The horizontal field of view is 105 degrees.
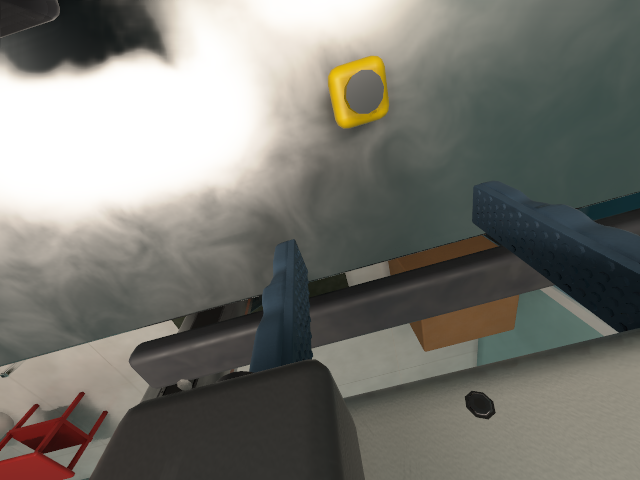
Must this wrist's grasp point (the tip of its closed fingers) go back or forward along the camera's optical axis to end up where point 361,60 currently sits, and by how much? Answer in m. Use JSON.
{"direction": "forward", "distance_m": 0.018}

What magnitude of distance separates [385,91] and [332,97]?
0.035 metres

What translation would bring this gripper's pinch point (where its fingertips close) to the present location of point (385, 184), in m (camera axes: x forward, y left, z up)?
(0.087, -0.069, 0.058)

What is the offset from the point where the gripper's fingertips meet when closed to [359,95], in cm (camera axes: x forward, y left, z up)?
(1.7, -3.4, 9.7)

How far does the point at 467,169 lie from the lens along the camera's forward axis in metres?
0.223

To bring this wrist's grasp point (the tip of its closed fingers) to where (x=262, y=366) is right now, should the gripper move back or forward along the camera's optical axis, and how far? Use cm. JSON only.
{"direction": "back", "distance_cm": 6.5}

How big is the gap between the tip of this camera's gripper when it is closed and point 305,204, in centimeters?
9.7

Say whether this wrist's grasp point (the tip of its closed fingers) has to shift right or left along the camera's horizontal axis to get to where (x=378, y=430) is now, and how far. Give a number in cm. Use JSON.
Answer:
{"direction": "right", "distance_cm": 2.0}

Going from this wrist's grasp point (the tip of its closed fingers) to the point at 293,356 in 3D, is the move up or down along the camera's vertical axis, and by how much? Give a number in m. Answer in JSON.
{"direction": "down", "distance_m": 0.027}

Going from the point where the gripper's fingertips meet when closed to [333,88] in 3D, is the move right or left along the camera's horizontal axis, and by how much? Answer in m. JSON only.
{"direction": "right", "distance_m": 0.018}

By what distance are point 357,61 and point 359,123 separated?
3.5 cm

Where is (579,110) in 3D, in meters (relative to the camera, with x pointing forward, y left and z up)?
(0.208, -0.218, 0.109)

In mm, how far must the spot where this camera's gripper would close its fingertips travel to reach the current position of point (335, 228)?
107

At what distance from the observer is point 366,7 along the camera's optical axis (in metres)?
0.166

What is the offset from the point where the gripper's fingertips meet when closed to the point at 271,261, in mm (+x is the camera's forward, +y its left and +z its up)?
(113, 39, -14)

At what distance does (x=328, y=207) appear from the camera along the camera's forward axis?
22.8 cm

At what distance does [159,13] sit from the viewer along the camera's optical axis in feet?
0.519

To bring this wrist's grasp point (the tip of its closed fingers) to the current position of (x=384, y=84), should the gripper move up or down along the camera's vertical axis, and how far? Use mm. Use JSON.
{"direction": "up", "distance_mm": 108}

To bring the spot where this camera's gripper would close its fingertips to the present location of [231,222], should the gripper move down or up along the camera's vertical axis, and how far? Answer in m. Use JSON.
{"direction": "up", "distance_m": 0.024}
